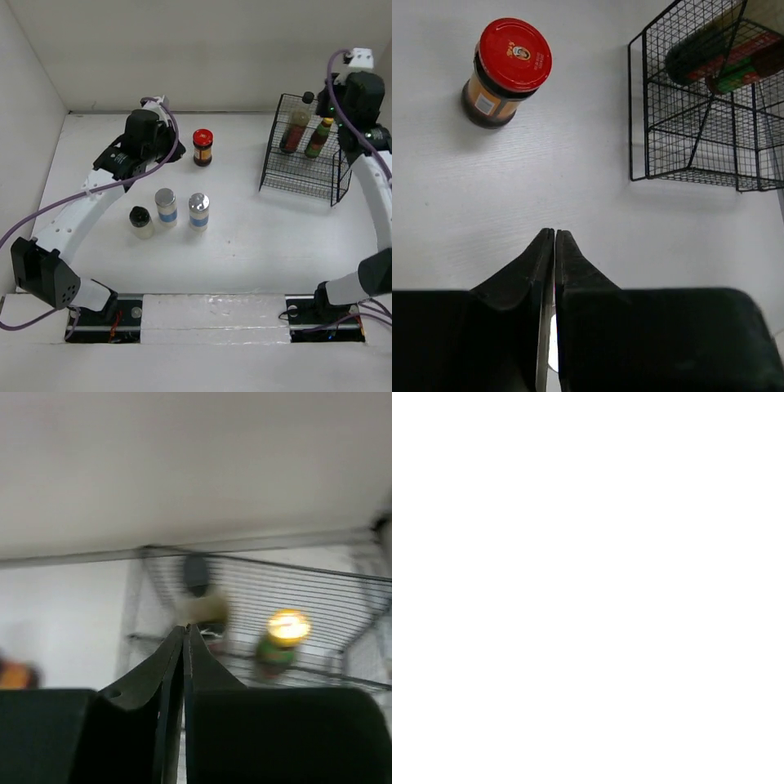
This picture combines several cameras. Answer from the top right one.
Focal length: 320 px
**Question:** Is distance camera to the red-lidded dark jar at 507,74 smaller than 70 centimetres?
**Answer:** Yes

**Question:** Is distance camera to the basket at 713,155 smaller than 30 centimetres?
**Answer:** No

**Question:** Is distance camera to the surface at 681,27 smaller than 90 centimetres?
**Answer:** Yes

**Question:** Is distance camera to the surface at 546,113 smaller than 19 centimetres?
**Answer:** No

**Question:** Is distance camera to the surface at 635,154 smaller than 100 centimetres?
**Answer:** Yes

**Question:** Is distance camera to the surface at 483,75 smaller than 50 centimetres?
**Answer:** Yes

